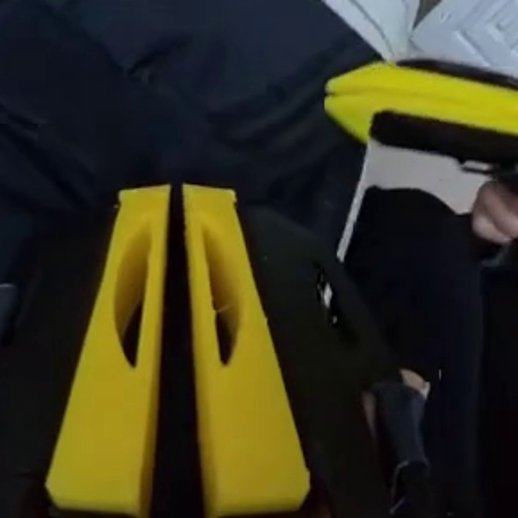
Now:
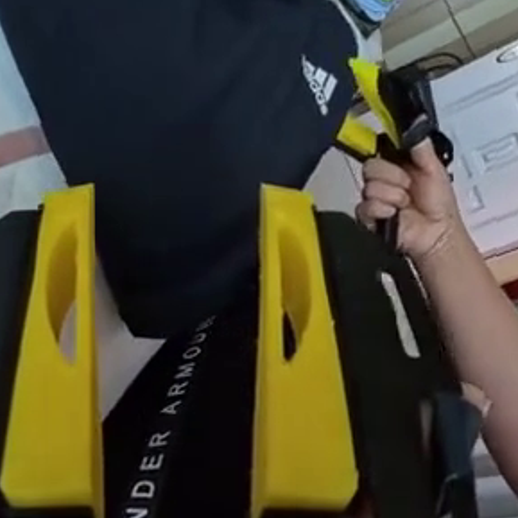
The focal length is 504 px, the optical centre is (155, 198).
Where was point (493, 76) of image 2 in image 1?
out of view
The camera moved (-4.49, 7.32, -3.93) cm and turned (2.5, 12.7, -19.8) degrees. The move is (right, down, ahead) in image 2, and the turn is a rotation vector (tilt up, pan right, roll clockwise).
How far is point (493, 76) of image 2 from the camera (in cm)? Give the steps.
Same point in image 1: out of view, so can't triangulate
Depth by eye: about 272.1 cm
